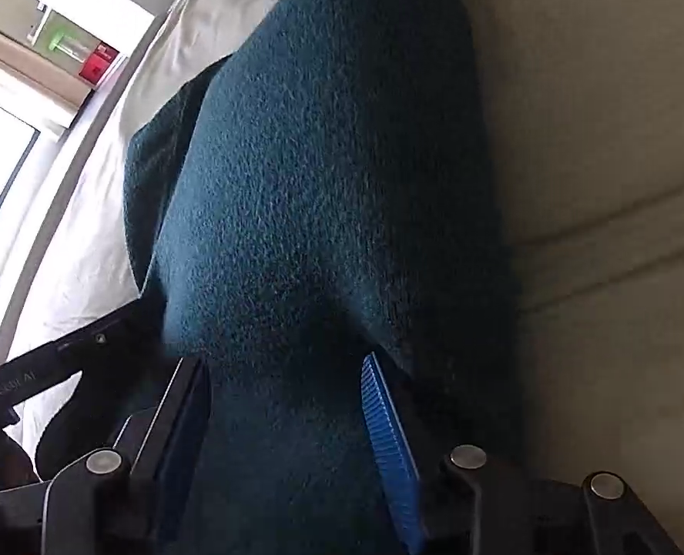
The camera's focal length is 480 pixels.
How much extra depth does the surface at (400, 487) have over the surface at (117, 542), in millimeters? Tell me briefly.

21 mm more distance.

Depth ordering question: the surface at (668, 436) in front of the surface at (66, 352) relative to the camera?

yes

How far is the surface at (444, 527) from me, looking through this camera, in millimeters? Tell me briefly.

Maybe 68 mm.

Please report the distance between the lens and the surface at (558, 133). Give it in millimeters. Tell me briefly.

About 129 mm from the camera.

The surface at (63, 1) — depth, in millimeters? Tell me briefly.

1636 mm.

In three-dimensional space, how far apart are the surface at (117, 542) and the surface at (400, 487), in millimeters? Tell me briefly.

Around 50 mm.

